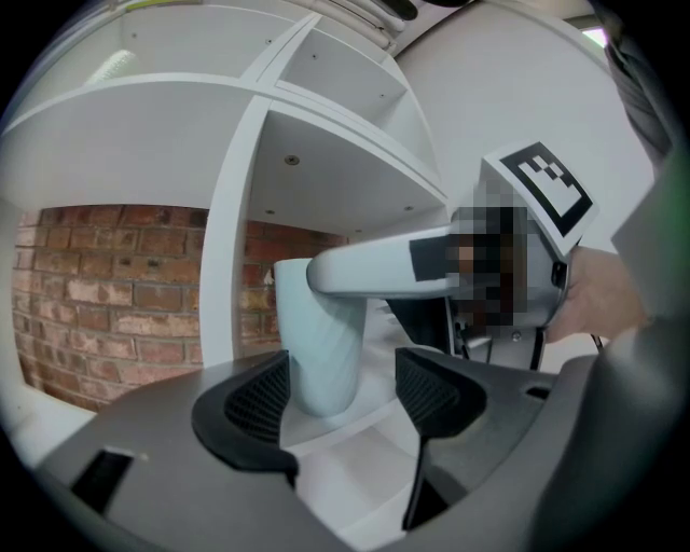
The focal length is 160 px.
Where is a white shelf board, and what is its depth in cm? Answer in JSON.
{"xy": [346, 187], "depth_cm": 18.9}
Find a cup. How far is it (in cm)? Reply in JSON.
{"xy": [321, 328], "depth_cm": 9.7}
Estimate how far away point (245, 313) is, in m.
0.322
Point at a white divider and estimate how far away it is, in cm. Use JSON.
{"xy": [223, 244], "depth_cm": 6.9}
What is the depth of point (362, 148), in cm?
12.7
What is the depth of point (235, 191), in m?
0.072
